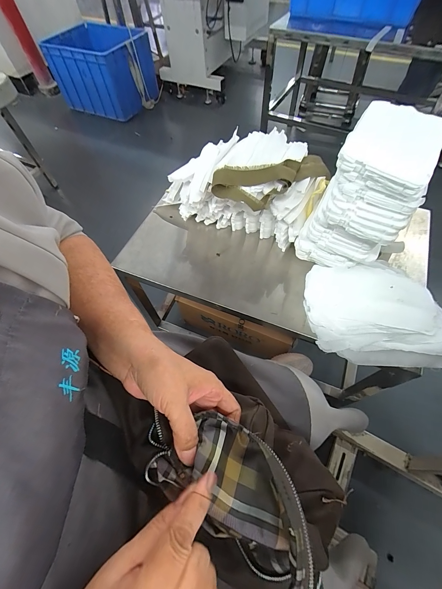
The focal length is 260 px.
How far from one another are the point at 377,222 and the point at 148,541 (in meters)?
0.500

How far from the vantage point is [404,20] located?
953 millimetres

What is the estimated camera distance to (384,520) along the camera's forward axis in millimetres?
738

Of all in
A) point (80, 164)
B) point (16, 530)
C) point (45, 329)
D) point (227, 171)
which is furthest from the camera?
point (80, 164)

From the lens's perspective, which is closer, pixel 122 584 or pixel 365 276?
pixel 122 584

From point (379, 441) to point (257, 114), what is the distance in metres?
2.061

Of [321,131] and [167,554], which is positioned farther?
[321,131]

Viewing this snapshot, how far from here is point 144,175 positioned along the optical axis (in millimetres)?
1653

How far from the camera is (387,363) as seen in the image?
494 mm

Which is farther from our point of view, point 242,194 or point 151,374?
point 242,194

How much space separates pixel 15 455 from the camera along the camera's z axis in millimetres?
153

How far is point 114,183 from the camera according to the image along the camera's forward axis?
5.291 ft

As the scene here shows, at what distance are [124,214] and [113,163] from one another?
0.341 m

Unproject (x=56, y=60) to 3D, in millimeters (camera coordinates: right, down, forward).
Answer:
(-1000, -1421, 1602)

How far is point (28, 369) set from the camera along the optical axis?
0.173 meters

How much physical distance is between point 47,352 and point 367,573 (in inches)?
34.42

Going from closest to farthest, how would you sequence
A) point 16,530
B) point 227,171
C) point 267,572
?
point 16,530
point 267,572
point 227,171

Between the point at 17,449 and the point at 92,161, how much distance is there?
1885 mm

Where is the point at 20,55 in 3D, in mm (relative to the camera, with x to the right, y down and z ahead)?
(-1352, -1606, 1774)

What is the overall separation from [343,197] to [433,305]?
30.0 cm

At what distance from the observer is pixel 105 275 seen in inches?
12.16

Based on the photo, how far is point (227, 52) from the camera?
5.005 feet

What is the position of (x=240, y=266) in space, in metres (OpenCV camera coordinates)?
(0.047, -0.068, 0.650)
